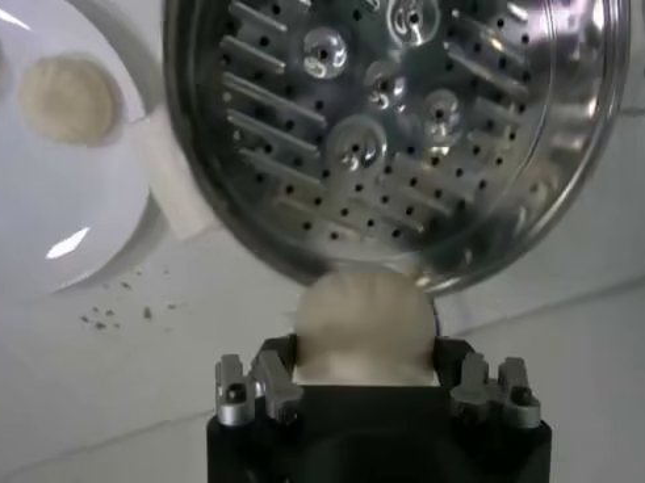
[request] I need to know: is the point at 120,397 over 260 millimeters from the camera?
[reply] yes
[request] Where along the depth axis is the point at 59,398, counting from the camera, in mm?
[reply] 541 millimeters
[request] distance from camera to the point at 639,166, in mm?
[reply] 537 millimeters
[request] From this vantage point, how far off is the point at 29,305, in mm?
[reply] 501 millimeters
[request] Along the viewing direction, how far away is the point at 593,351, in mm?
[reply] 492 millimeters
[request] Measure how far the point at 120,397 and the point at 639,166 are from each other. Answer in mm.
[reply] 730 millimeters
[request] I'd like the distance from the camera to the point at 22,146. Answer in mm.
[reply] 445 millimeters
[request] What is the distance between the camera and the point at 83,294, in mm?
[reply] 503 millimeters
